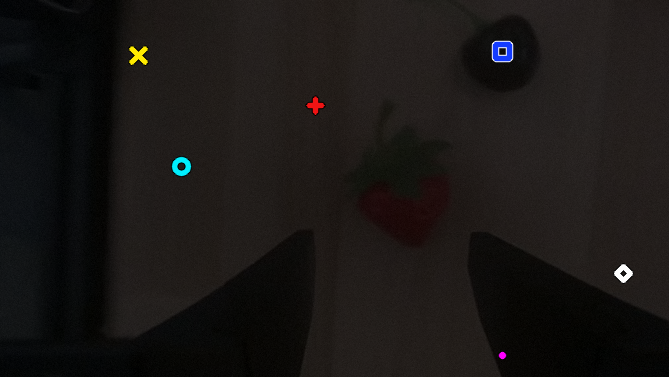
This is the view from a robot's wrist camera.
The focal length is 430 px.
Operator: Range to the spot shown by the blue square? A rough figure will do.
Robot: Estimated at 0.14 m.
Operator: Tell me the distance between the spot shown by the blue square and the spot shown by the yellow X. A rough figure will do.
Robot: They're about 0.14 m apart.
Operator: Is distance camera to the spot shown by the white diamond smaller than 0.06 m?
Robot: no
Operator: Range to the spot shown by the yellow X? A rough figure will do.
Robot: Looks like 0.18 m.
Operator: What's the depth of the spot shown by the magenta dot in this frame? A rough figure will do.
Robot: The spot shown by the magenta dot sits about 0.09 m away.
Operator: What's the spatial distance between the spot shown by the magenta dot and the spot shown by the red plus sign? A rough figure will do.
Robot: They're about 0.11 m apart.
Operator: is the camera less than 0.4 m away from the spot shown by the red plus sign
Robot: yes
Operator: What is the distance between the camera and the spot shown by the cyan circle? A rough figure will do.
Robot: Roughly 0.18 m from the viewpoint.
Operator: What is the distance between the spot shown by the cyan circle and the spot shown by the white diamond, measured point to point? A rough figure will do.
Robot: 0.18 m or so.
